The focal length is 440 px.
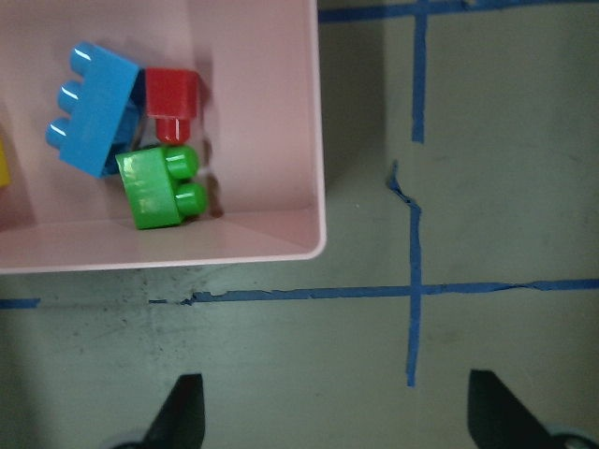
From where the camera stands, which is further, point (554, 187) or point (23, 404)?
point (23, 404)

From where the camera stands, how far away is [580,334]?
0.404 meters

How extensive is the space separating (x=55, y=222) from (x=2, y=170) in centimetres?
6.1

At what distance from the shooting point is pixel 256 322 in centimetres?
41.6

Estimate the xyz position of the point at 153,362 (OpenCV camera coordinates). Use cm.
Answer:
(-14.7, 13.7, 43.2)

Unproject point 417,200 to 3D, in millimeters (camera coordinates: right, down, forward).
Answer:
(101, -21, 377)

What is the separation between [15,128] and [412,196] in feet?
1.141

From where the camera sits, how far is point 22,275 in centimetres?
41.4

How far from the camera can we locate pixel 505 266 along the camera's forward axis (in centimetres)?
38.9

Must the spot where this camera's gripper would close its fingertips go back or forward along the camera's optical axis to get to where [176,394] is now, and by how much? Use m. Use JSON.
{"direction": "back", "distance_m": 0.031}

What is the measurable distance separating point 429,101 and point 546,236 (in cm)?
15.8

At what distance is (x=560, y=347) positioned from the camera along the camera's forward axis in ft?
1.338

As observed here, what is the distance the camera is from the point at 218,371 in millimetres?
432

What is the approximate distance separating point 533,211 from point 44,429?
0.533 m

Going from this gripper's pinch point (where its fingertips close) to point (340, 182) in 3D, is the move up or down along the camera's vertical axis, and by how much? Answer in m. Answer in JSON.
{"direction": "up", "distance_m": 0.094}

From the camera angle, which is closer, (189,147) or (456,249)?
(189,147)

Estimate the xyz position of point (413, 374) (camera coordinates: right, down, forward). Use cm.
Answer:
(10.8, 14.6, 42.3)

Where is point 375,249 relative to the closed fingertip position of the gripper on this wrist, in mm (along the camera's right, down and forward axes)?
(55, -35, 230)

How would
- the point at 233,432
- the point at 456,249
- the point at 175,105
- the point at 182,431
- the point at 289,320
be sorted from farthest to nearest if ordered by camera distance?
the point at 233,432
the point at 289,320
the point at 456,249
the point at 175,105
the point at 182,431

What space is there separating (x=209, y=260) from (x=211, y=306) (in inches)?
5.34

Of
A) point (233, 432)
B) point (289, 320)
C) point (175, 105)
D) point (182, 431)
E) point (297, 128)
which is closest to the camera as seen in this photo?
point (182, 431)

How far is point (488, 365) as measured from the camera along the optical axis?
1.366ft

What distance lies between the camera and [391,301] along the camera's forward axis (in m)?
0.403

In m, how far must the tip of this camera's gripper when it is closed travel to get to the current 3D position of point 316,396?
0.296

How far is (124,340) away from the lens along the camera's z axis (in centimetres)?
42.8

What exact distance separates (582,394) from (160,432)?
0.451 m

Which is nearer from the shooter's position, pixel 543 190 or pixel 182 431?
pixel 182 431
